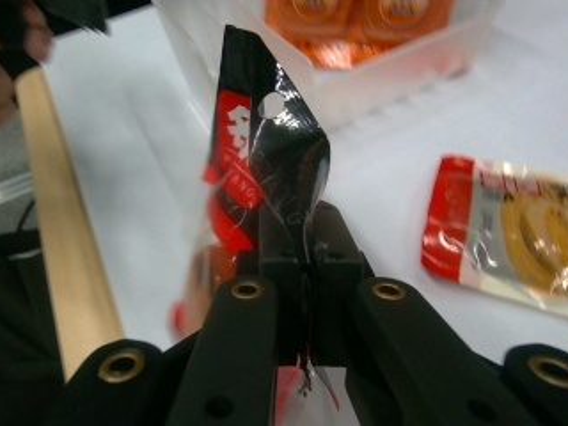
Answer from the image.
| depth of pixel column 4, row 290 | 27 cm |
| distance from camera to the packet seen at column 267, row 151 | 10 cm |
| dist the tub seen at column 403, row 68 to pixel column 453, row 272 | 15 cm |
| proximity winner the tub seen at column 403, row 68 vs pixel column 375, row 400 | pixel column 375, row 400 |
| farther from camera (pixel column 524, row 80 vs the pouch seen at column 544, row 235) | pixel column 524, row 80 |
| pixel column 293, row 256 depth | 8 cm |
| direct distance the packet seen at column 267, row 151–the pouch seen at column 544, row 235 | 17 cm |
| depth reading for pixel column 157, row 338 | 20 cm |
